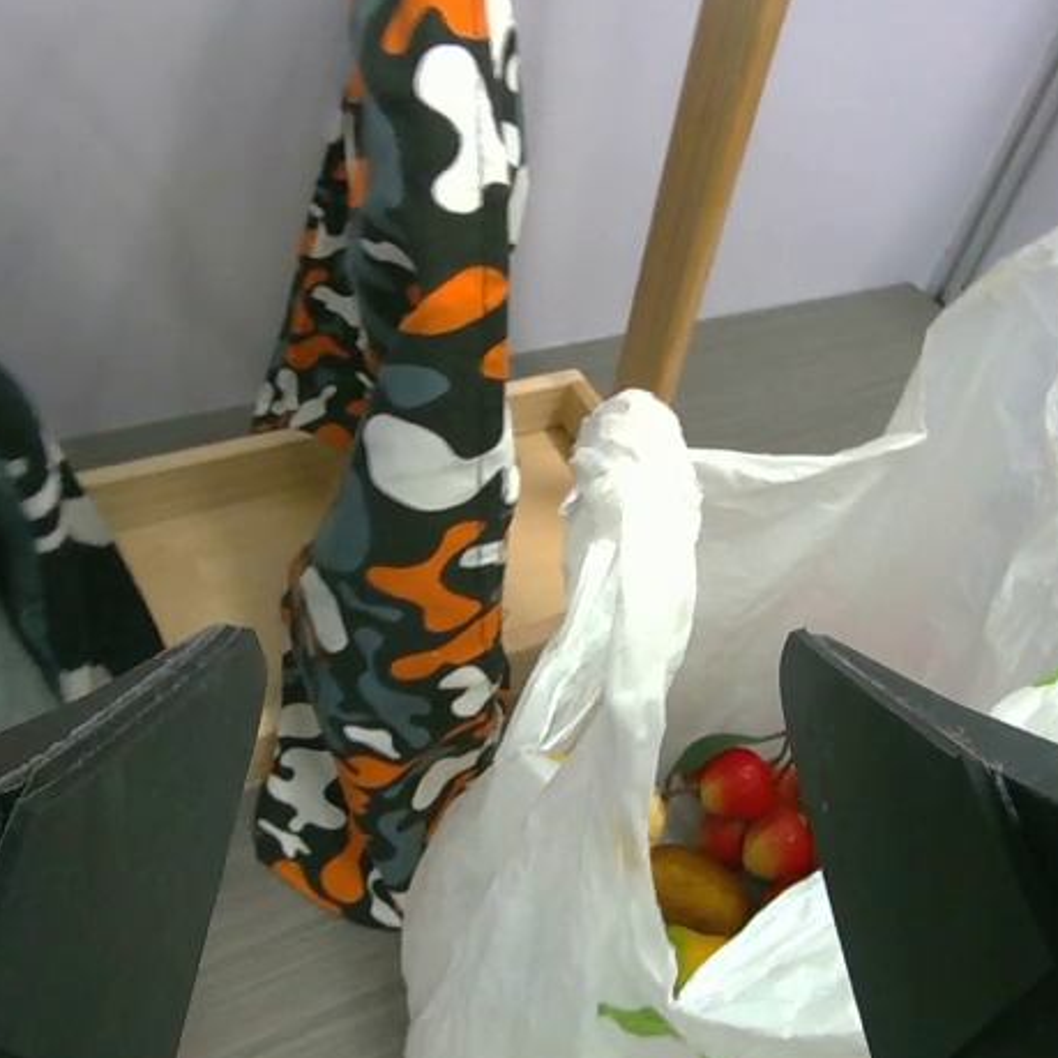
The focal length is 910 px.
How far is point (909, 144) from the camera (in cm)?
83.7
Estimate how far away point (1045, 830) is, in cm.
7.4
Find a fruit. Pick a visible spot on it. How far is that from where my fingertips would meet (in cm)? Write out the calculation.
Where the fingertips would meet: pixel (521, 655), depth ≈ 14.9 cm
Fruit: pixel (736, 787), depth ≈ 45.4 cm
Ahead = object depth − fingertip depth = 45.4 − 14.9 = 30.5 cm
Right of the fingertips ≈ 10.1 cm
Down from the fingertips ≈ 10.4 cm
Distance = √(ahead² + right² + down²) = √(30.5² + 10.1² + 10.4²) = 33.8 cm
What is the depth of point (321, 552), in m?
0.32
